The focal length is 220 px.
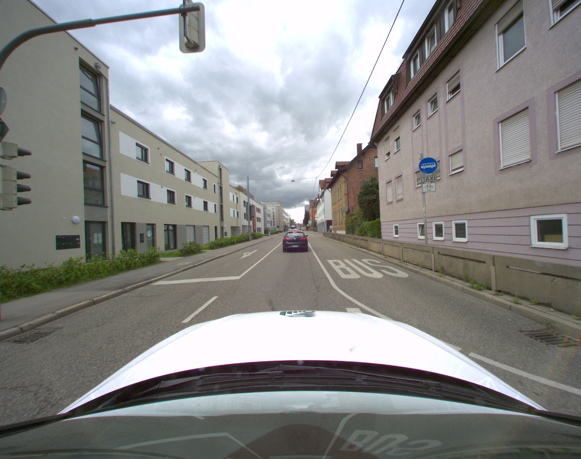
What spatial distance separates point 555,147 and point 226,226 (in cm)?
3564

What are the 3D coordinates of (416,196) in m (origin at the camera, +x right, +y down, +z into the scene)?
(6.07, -1.55, 10.85)

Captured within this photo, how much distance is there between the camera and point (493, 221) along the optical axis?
6744 mm

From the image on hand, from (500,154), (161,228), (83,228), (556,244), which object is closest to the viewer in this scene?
(556,244)

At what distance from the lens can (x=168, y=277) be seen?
825cm

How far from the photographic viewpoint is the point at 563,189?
493 centimetres

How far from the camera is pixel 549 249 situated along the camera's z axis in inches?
206

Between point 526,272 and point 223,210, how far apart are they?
3481cm

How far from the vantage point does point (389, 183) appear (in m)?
14.4

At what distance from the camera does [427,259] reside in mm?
7206

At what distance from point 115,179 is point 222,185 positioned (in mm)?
20832

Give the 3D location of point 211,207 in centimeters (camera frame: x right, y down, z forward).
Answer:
(-1150, -281, 3029)

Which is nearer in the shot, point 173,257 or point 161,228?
point 173,257

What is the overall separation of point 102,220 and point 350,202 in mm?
23956

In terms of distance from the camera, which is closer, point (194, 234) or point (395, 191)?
point (395, 191)

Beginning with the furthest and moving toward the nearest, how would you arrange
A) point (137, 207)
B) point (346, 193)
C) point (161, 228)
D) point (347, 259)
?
point (346, 193), point (161, 228), point (137, 207), point (347, 259)

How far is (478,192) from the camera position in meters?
7.22

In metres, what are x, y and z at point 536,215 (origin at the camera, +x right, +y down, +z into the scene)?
(6.12, -0.33, 5.49)

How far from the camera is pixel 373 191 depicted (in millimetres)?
21181

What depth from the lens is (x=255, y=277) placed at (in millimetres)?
7017

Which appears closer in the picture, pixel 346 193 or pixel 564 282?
pixel 564 282

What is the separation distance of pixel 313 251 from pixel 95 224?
536 inches

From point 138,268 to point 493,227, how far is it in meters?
13.5
